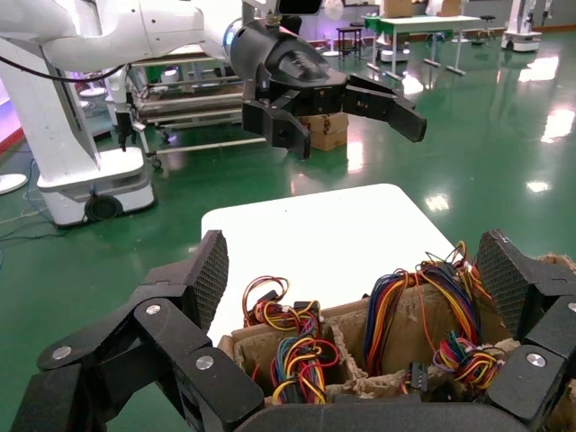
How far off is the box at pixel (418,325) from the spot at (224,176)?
230 cm
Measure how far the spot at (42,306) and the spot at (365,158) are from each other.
195 cm
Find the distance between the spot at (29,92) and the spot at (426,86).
336 cm
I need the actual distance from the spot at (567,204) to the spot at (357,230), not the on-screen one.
170 cm
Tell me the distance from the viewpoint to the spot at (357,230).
92 cm
